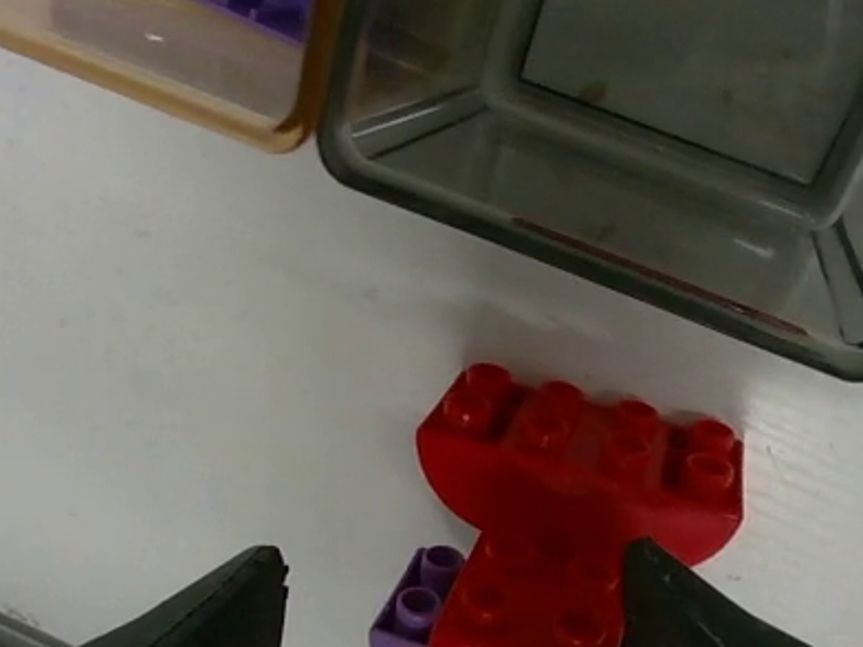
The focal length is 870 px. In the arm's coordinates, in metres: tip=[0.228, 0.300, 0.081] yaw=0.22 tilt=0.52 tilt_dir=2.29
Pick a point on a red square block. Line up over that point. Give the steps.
Red square block: at (529, 630)
Where the gripper would land: (487, 500)
Gap right in the picture ≈ 0.014 m
Gap up in the picture ≈ -0.011 m
Picture right, in the arm's axes = (cos(yaw), sin(yaw)) = (cos(0.22), sin(0.22)) = (0.976, 0.218)
Picture up, in the arm's axes = (-sin(yaw), cos(yaw)) = (-0.218, 0.976)
Move = gap right × picture right + gap up × picture up = 0.014 × (0.976, 0.218) + (-0.011) × (-0.218, 0.976) = (0.016, -0.008) m
New position = tip + move = (0.228, 0.300) + (0.016, -0.008) = (0.244, 0.292) m
Distance to move = √(0.016² + (-0.008)²) = 0.018 m
Lined up before the move (within 0.02 m)? 0.018 < 0.02, so yes
